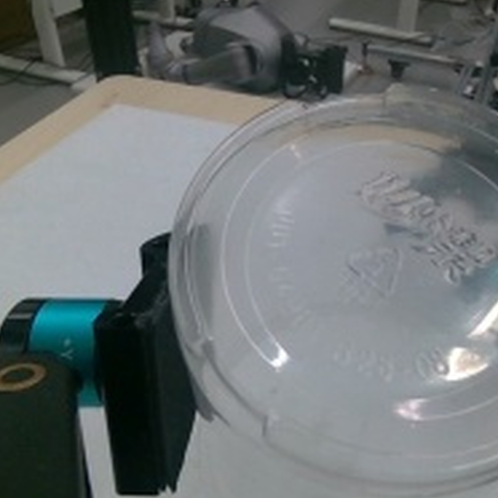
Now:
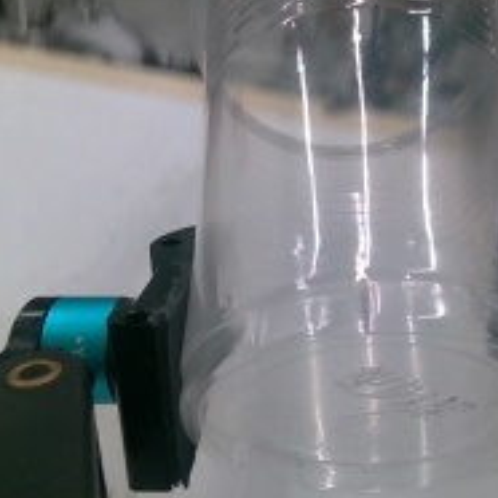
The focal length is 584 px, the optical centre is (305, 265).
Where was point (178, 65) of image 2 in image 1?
[313, 49]
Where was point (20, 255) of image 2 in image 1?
hidden
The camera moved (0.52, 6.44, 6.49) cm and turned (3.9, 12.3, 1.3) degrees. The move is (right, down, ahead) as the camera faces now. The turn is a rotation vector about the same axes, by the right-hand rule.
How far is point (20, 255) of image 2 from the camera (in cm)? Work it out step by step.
In image 1: hidden, so can't triangulate
Depth by eye ≈ 30.7 cm
